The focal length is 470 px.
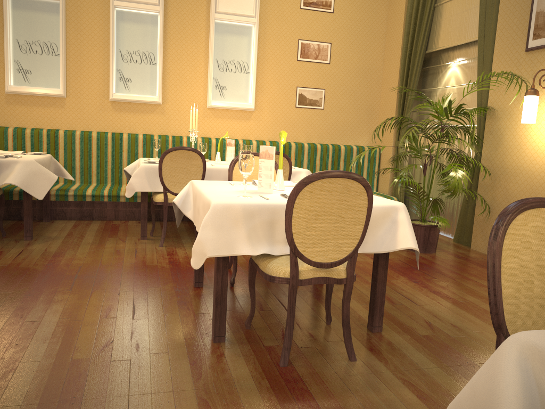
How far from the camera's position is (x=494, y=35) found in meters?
4.89

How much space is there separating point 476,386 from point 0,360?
2.11 metres

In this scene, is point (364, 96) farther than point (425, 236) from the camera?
Yes

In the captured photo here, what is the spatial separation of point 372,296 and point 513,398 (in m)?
2.00

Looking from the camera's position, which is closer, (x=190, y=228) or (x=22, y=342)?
(x=22, y=342)

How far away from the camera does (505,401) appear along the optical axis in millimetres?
756

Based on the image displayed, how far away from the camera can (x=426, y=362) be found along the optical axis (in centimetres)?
239

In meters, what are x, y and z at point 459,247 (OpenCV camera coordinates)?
(2.05, 0.47, 5.18)

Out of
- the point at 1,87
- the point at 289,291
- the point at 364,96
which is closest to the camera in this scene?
the point at 289,291

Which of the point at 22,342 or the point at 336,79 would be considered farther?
the point at 336,79

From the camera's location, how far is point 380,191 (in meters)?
7.11

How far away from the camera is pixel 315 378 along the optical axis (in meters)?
2.16

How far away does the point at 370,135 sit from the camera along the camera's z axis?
7.18 meters

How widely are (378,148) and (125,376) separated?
18.7ft

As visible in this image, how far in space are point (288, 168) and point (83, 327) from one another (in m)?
2.59

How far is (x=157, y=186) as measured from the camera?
458 centimetres

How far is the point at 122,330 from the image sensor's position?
2.56m

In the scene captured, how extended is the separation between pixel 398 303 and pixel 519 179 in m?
2.16

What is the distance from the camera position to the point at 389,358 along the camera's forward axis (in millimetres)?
2414

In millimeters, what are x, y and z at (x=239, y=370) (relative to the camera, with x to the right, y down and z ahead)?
(-152, 775, 2199)

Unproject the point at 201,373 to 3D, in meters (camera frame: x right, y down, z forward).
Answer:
(-0.32, 0.77, 2.16)

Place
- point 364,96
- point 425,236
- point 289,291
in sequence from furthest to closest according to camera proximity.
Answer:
point 364,96
point 425,236
point 289,291

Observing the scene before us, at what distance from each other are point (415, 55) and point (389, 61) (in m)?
0.68
